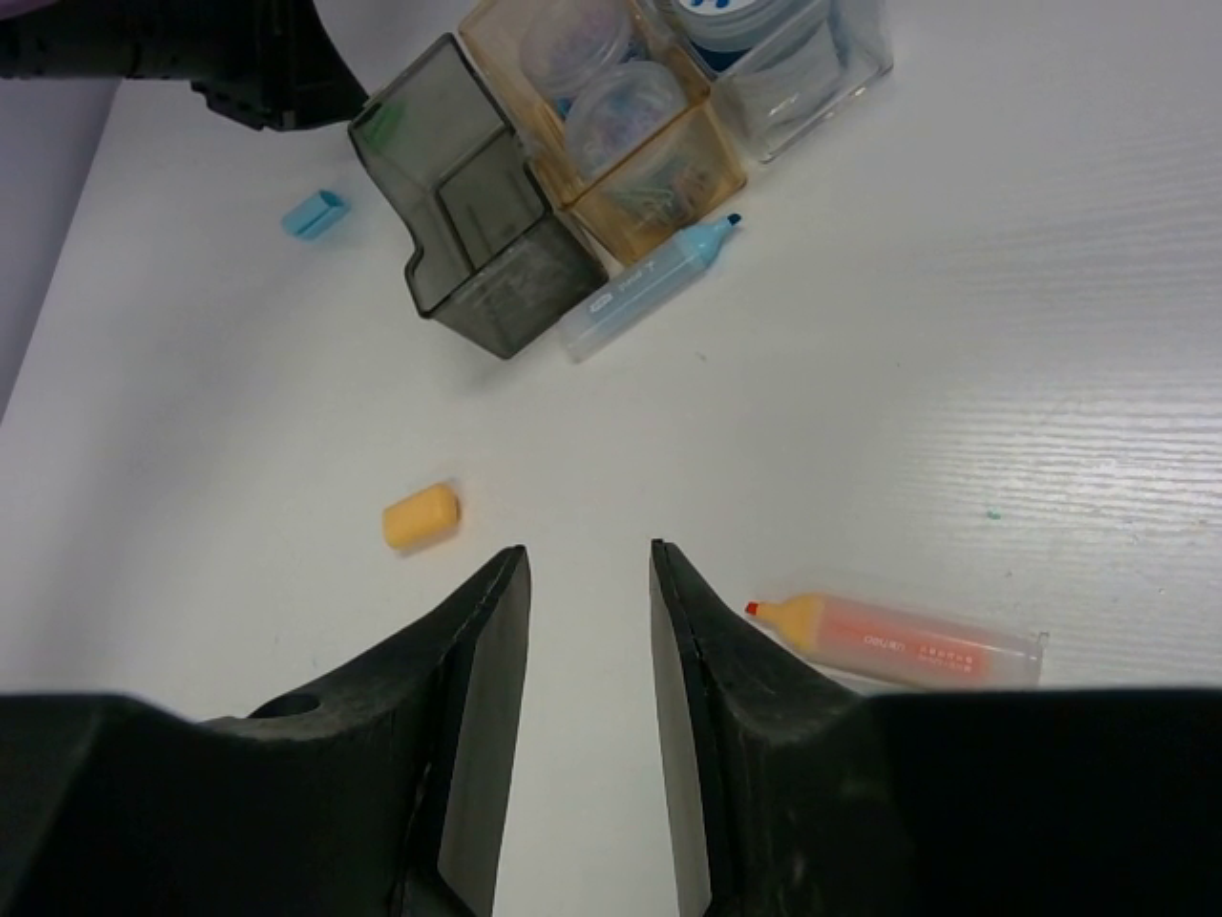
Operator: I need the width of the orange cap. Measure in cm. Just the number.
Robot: 2.4
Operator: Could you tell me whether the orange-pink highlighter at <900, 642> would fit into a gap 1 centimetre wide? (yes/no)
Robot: No
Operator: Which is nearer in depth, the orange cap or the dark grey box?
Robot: orange cap
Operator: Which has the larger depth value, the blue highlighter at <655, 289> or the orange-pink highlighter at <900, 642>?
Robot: blue highlighter
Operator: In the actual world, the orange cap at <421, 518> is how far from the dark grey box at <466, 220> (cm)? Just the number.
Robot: 18.6
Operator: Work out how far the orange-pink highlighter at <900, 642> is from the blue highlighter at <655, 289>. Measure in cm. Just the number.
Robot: 19.2
